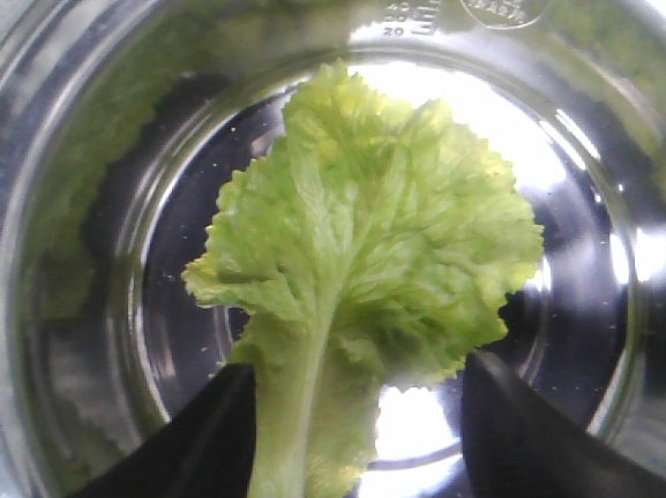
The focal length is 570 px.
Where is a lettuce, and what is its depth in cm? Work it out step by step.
Pixel: (371, 244)
Opposite edges: (218, 207), (409, 385)
Size in pixels = √((409 − 218)² + (385 − 207)²) = 261 px
Real size ≈ 9.5 cm
Distance = focal length × real size ÷ size in pixels = 570 × 9.5 ÷ 261 = 20.7 cm
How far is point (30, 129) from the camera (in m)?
0.14
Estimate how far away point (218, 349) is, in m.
0.21
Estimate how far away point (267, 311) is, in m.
0.20
